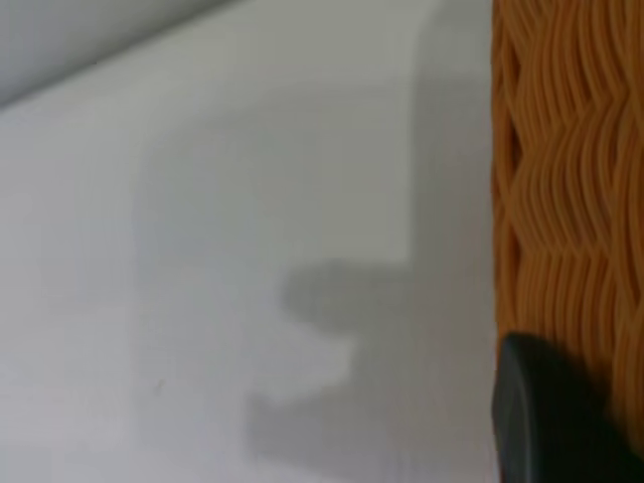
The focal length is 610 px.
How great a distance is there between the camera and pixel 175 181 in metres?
0.282

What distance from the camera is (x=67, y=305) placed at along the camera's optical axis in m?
0.276

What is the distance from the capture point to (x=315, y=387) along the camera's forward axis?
0.259 metres

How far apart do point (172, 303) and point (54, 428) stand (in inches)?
2.83

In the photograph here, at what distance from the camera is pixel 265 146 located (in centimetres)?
28.1

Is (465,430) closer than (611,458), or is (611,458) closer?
(611,458)

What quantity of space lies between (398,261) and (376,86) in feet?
0.270

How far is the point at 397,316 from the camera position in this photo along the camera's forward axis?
0.258m

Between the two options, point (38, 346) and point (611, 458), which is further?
point (38, 346)

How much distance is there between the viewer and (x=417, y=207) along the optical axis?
0.266 meters

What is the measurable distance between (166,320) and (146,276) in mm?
22

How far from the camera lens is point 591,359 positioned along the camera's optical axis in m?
0.109

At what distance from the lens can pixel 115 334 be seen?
0.271 metres

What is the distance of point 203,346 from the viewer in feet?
0.876

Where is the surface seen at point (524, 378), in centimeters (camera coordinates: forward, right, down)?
(11.0, 3.5, 2.3)

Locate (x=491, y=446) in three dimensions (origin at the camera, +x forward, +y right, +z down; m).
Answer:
(0.249, 0.065, 0.079)

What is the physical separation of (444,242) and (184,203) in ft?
0.384

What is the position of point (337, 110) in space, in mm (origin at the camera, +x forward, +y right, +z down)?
(280, 4, -63)

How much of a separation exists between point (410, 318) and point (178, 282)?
0.103 metres
